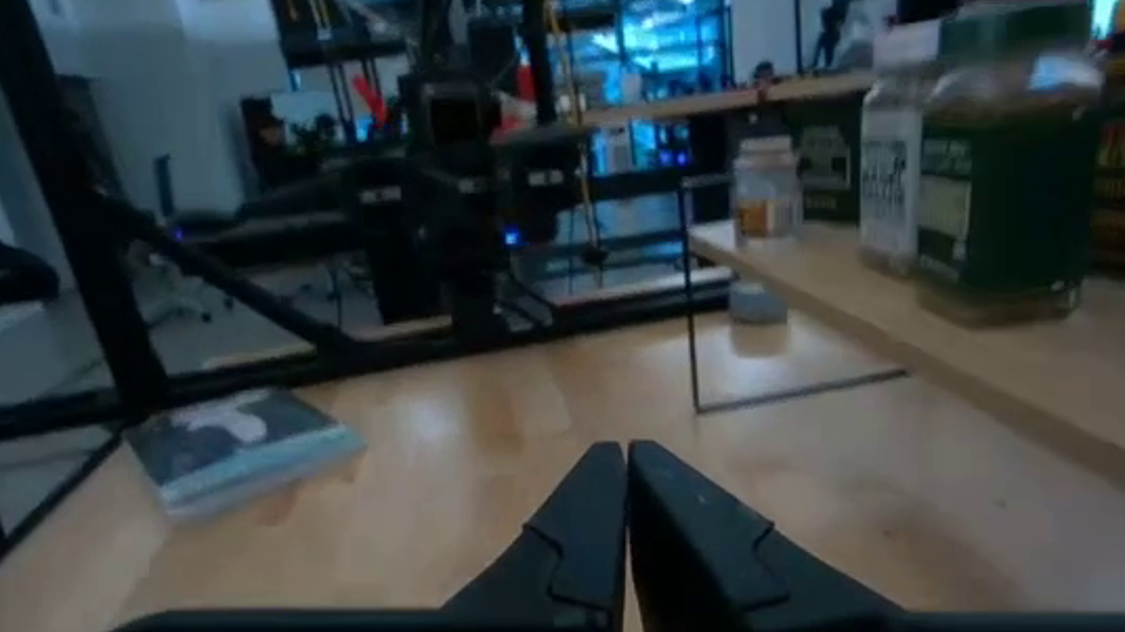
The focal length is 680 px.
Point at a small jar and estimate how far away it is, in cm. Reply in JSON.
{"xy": [769, 200], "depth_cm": 40.5}
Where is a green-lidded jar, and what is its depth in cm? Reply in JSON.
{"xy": [1010, 122], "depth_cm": 22.6}
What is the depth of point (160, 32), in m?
3.90
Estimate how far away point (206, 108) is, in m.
4.04
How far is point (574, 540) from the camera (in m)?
0.07
